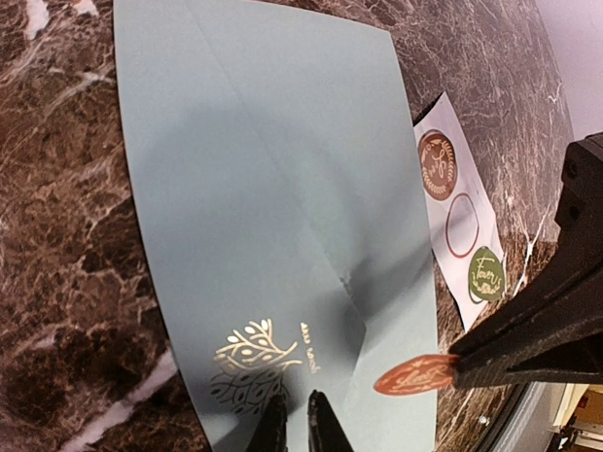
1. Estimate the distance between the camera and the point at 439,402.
0.154 m
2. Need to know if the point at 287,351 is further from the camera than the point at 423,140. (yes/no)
no
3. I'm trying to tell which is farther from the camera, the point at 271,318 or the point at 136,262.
the point at 271,318
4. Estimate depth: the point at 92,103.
0.065 m
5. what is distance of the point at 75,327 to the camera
0.063 m
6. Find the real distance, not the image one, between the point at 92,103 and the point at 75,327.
0.053 m
